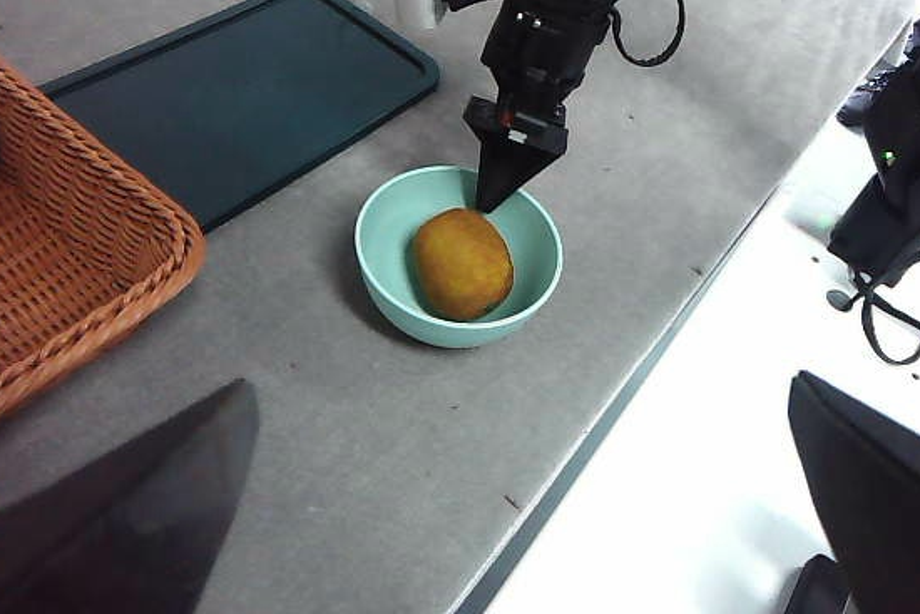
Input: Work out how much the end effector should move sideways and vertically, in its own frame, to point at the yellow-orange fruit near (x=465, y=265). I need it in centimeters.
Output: left: 3.6 and down: 11.1
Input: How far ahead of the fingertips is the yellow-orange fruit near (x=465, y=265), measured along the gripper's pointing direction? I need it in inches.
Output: 11.7
